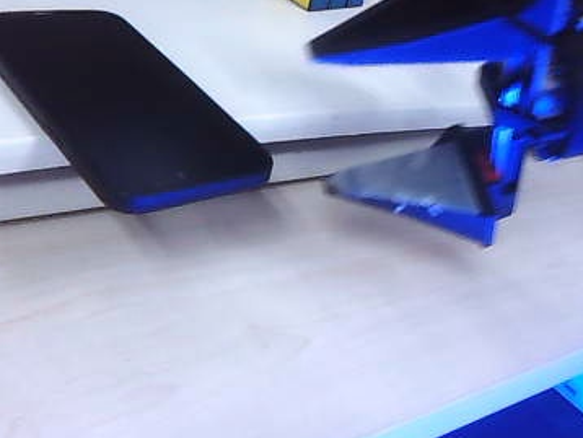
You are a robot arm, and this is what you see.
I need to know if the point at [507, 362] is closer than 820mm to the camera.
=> Yes.
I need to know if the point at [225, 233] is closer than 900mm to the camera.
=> Yes.
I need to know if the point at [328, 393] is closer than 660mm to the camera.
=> Yes.
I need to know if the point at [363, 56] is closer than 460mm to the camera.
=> Yes.
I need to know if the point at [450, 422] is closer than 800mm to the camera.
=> Yes.
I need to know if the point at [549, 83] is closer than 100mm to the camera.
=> No.
